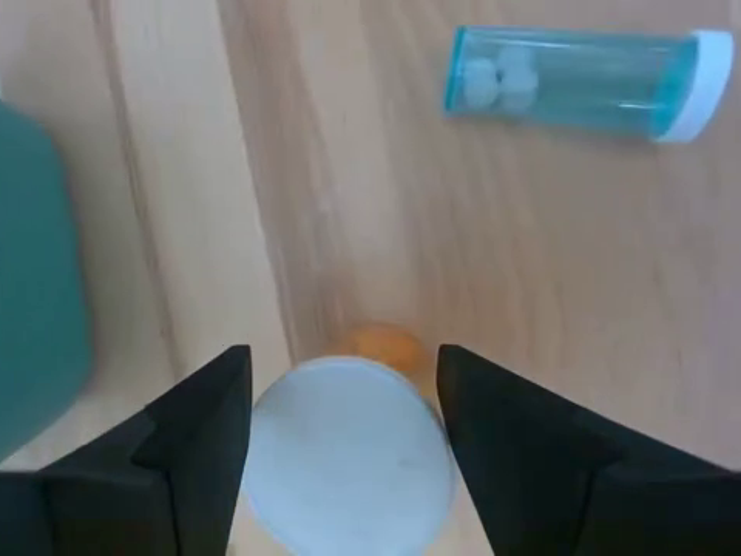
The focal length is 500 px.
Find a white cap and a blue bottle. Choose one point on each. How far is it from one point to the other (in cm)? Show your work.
White cap: pixel (715, 40), depth ≈ 11.5 cm
Blue bottle: pixel (604, 82), depth ≈ 12.2 cm
Difference in the image plane ≈ 2.2 cm
Depth difference = 12.2 - 11.5 = 0.7 cm
Total distance = √(difference in the image plane² + depth difference²) = √(2.2² + 0.7²) = 2.3 cm
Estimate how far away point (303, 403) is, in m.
0.102
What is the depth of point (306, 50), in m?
0.163
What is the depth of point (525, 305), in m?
0.153
